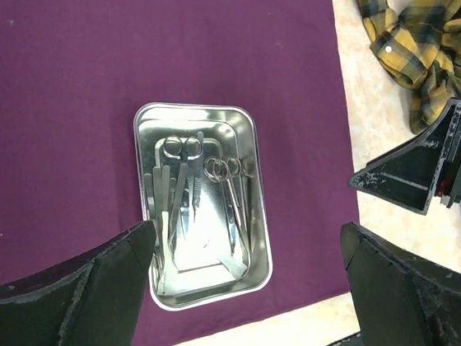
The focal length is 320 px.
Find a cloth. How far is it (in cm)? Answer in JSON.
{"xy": [416, 44], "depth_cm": 66.5}
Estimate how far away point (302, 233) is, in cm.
51.1
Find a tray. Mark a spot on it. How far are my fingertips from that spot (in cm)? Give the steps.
Where the fingertips would meet: pixel (248, 230), depth ≈ 14.9 cm
Tray: pixel (191, 274), depth ≈ 41.7 cm
Forward = object depth - fingertip depth = 41.7 - 14.9 = 26.8 cm
Right of the fingertips ≈ -7.2 cm
Down from the fingertips ≈ 9.2 cm
Straight-line distance = √(forward² + right² + down²) = √(26.8² + (-7.2)² + 9.2²) = 29.2 cm
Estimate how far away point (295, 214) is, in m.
0.508
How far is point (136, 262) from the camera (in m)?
0.126
